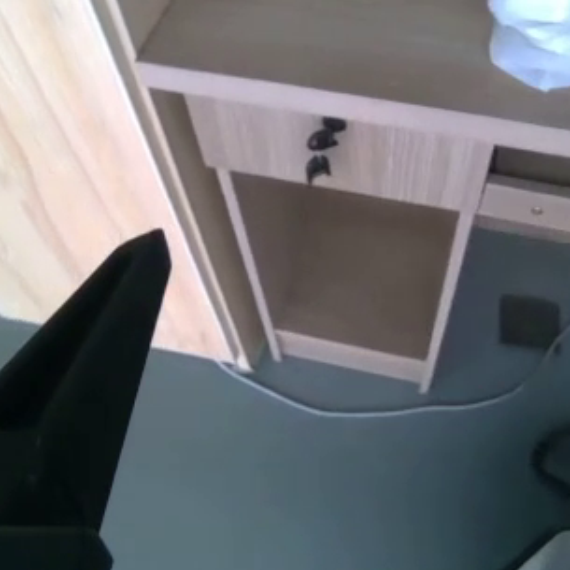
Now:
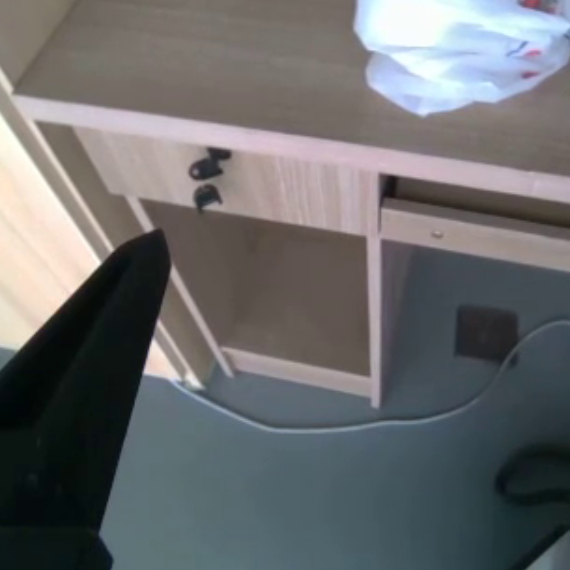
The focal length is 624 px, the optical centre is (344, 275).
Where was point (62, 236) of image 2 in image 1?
[151, 207]
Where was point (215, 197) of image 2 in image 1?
[325, 169]
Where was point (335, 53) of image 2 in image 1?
[449, 30]
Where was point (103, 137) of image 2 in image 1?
[216, 106]
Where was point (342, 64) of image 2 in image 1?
[463, 39]
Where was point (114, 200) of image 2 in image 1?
[206, 173]
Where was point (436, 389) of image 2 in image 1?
[481, 375]
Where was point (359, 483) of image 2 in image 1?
[409, 465]
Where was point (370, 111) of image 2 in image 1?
[492, 84]
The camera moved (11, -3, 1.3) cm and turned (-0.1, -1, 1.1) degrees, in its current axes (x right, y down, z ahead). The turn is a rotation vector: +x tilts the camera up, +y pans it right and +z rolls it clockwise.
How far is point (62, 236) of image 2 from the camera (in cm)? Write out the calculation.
Same point in image 1: (151, 207)
Lens distortion: small
Corrected for the turn = (151, 207) rotated by (0.1, 1, -1.1) degrees = (162, 210)
Parallax in x = 162 − 62 = 100 px
Pixels from centre = 162 − 344 = -182 px
Depth = (focal length × move right − pixels from centre × move ahead) ÷ parallax = (624 × 11 − (-182) × 1.3) ÷ 100 = (6864 − (-236.6)) ÷ 100 = 7100.6 ÷ 100 = 71.0 cm
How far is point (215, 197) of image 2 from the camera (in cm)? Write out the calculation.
Same point in image 1: (325, 169)
Lens distortion: small
Corrected for the turn = (325, 169) rotated by (0.1, 1, -1.1) degrees = (334, 168)
Parallax in x = 334 − 215 = 119 px
Pixels from centre = 334 − 344 = -10 px
Depth = (focal length × move right − pixels from centre × move ahead) ÷ parallax = (624 × 11 − (-10) × 1.3) ÷ 119 = (6864 − (-13)) ÷ 119 = 6877 ÷ 119 = 57.8 cm
